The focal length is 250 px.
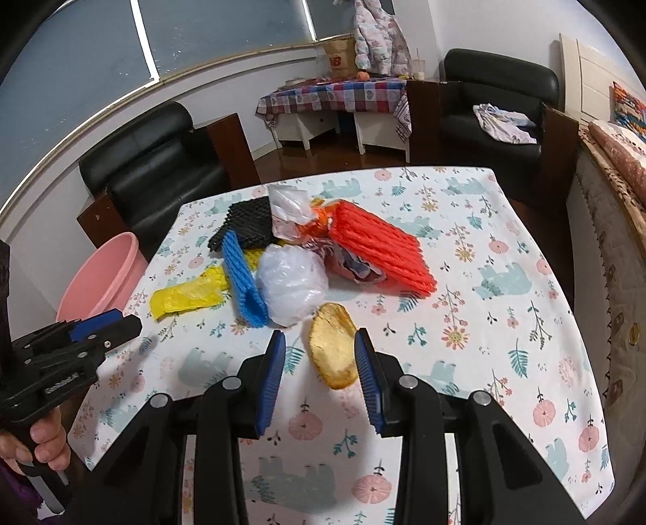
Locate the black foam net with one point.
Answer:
(248,224)

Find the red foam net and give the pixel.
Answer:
[380,246]

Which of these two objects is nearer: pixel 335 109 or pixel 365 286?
pixel 365 286

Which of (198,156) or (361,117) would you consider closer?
(198,156)

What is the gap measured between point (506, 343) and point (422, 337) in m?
0.072

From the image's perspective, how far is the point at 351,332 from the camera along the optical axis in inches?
6.34

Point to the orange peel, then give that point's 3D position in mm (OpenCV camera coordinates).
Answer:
(333,350), at (8, 50, 156)

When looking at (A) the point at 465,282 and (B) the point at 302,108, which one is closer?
(A) the point at 465,282

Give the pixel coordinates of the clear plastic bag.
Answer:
[292, 283]

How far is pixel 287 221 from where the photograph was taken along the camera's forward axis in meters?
0.217

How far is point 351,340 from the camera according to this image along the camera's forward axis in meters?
0.159

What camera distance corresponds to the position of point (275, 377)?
94 mm

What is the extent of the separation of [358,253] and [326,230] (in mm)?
69

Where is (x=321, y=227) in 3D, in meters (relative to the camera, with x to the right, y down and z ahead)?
(0.000, -0.043, 0.227)

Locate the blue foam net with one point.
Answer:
(243,279)

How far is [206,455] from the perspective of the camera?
4.5 cm

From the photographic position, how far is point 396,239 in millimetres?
190

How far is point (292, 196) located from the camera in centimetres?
21.3

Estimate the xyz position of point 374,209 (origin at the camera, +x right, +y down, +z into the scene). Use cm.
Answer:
(6.4, -7.8, 28.9)

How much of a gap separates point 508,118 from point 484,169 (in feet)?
3.590

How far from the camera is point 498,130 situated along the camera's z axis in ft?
2.595

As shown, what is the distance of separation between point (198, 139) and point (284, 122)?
0.997 m
